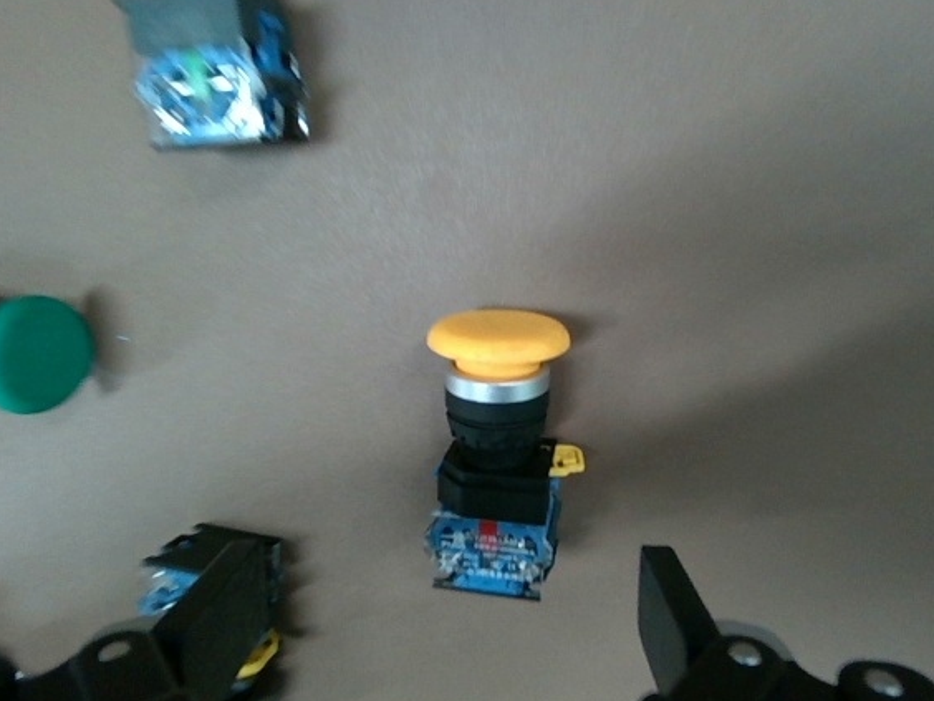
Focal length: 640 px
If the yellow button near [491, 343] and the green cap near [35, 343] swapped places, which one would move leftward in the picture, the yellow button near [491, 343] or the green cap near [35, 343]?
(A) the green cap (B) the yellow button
B
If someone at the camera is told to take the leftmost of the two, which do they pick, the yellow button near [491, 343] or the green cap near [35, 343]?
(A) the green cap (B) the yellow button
A
